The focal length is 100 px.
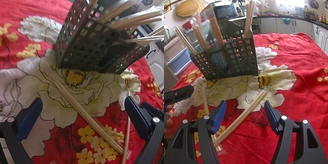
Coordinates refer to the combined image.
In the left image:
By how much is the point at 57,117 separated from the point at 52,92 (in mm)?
38

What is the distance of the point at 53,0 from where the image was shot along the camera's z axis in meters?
0.322

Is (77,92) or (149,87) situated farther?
(149,87)

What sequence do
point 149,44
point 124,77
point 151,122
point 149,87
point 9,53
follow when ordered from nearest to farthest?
point 151,122, point 9,53, point 124,77, point 149,87, point 149,44

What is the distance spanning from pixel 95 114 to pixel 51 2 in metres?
0.430

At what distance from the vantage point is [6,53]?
12.8 centimetres

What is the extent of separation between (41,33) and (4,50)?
8.7 cm

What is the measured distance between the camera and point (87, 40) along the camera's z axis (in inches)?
5.11

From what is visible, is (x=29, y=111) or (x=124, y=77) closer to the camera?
(x=29, y=111)

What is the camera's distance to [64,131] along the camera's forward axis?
0.399 ft

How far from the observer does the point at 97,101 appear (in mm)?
172

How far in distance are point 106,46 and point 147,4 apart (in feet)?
8.200

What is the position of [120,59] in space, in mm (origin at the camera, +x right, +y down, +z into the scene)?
(78, -45, 190)

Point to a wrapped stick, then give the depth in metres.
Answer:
[127, 137], 0.163 metres

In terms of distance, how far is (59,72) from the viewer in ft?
0.525

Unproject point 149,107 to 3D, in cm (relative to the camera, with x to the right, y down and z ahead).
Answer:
(15.4, 6.3, 19.1)

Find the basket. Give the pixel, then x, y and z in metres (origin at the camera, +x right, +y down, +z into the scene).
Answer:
(92,49), at (0.015, -0.050, 0.147)

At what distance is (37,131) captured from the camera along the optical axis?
4.09 inches

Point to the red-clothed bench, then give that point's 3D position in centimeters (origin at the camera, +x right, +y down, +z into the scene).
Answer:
(5, 13), at (-19.5, -16.5, 15.1)

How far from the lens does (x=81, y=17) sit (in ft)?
0.348
